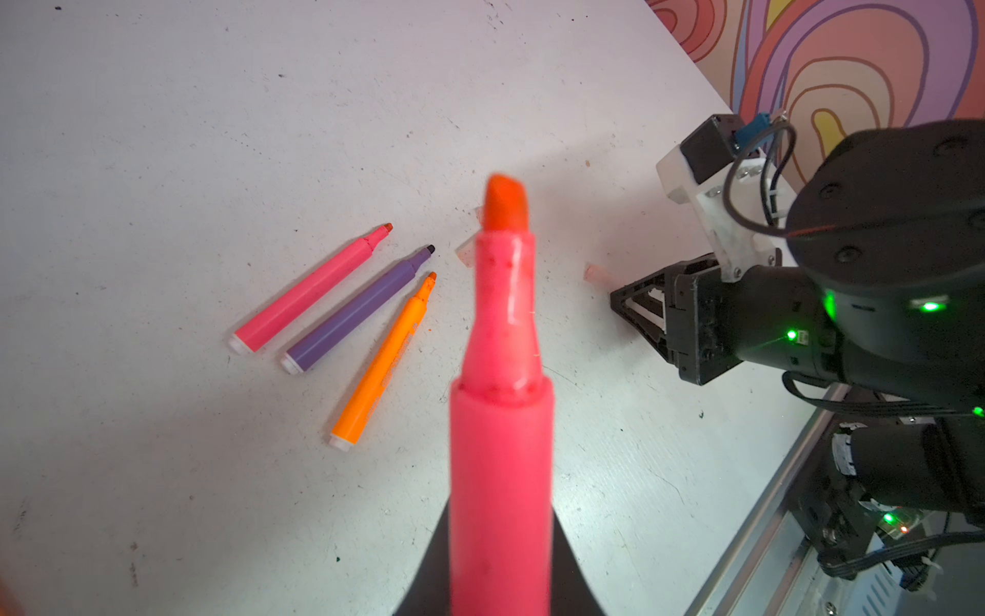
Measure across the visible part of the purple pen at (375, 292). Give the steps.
Physical span ≈ 12.0 cm
Opposite edges: (286, 369), (430, 245)
Apparent span = sqrt((430 - 286)^2 + (369 - 245)^2) = 190 px
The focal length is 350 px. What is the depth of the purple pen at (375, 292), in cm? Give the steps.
Depth = focal length * physical span / apparent span = 350 * 12.0 / 190 = 22.1 cm
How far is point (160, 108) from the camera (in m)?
0.24
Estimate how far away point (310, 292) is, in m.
0.22
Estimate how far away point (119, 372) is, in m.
0.18
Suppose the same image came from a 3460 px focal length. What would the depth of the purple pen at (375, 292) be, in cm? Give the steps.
Depth = focal length * physical span / apparent span = 3460 * 12.0 / 190 = 218.5 cm
